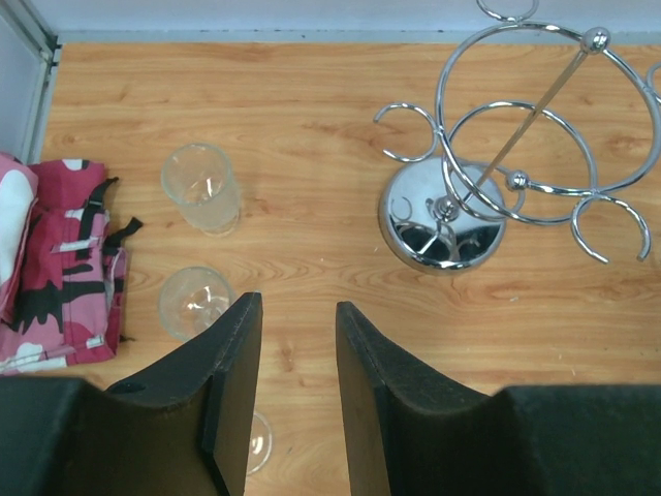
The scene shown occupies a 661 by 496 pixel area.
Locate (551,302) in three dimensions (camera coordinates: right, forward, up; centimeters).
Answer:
(24.8, 51.9, -6.1)

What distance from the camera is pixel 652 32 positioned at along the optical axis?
0.64 metres

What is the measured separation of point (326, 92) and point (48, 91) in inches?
15.07

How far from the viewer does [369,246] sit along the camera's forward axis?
52.8 centimetres

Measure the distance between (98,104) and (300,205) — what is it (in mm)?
302

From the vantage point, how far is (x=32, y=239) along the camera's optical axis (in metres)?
0.47

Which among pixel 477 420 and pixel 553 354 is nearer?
pixel 477 420

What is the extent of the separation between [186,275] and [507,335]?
0.37 metres

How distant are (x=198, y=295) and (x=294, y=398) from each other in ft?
0.51

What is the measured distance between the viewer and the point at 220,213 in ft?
1.51

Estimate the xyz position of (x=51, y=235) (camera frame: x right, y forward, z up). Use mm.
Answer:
(-310, 471, 14)

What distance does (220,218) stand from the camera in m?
0.47

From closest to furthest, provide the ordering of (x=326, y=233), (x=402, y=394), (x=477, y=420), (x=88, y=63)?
(x=477, y=420) < (x=402, y=394) < (x=326, y=233) < (x=88, y=63)

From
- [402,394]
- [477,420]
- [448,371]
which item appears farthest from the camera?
[448,371]

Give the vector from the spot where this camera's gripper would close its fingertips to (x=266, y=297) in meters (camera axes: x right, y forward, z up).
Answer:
(-0.062, 0.355, -0.036)

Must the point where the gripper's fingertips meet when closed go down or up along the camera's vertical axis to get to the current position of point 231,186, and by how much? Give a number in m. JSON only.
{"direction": "up", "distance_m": 0.082}

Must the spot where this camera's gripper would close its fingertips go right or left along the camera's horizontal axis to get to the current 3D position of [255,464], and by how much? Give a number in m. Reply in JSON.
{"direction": "left", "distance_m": 0.066}

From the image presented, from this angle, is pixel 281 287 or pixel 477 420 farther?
pixel 281 287

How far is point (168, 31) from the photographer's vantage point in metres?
0.61

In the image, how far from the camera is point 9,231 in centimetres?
42.6

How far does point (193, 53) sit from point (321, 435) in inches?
20.14

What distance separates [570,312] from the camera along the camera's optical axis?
517mm

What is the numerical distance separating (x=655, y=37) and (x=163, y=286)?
726 millimetres

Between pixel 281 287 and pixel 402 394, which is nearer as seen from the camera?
pixel 402 394

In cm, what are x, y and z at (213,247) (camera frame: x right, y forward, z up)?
(-13.9, 51.8, 0.0)

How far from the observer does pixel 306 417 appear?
46.9cm

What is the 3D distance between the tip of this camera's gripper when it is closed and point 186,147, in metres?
0.33
